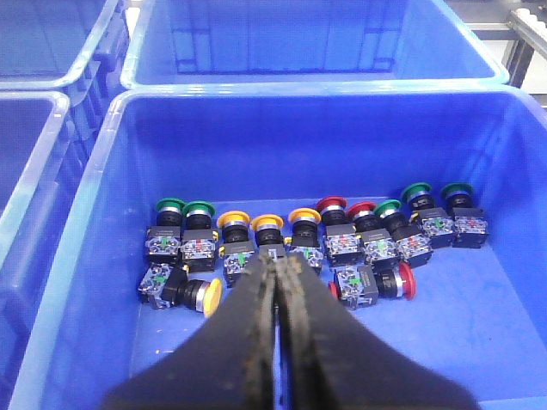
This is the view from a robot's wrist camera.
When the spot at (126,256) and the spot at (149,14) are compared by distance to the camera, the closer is the spot at (126,256).
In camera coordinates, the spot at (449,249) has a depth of 495 mm.
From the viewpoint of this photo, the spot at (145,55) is 501 mm away.
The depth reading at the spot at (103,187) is 338 mm.
